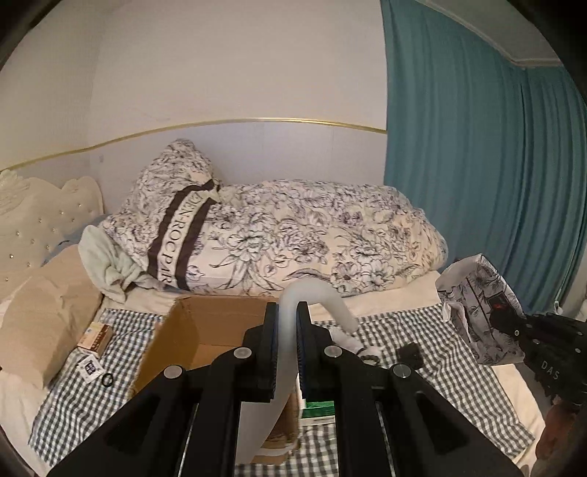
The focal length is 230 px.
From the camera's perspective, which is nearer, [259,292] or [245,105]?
[259,292]

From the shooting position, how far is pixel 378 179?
124.5cm

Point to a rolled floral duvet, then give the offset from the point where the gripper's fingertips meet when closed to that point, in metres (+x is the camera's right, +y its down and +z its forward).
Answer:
[294,238], offset (0.028, -0.074, 0.527)

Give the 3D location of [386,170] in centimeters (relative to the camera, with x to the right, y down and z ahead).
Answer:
(63.5, -50.5, 123.9)

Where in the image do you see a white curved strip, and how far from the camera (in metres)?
[319,295], 0.129 metres

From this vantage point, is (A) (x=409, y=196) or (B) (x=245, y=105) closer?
(B) (x=245, y=105)

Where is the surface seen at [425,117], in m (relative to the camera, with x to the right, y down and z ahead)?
(0.919, -0.881, 1.073)

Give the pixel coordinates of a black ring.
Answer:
(107,380)

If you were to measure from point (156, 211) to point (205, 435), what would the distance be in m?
0.707

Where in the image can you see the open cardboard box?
(206, 323)

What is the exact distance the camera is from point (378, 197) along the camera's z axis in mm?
866

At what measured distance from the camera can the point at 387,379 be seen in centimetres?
6.3

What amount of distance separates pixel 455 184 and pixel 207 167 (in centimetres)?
164.5

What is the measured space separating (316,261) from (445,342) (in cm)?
43.7

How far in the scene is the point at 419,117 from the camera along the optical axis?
107.6cm

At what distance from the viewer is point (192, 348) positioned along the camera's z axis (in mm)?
445

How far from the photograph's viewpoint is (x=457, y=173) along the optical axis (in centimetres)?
122.2

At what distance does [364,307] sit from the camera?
624 millimetres

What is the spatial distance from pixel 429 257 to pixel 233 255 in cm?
68.2

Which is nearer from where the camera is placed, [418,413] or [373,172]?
[418,413]

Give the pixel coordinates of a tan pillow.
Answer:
(40, 327)

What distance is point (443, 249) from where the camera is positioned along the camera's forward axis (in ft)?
2.501
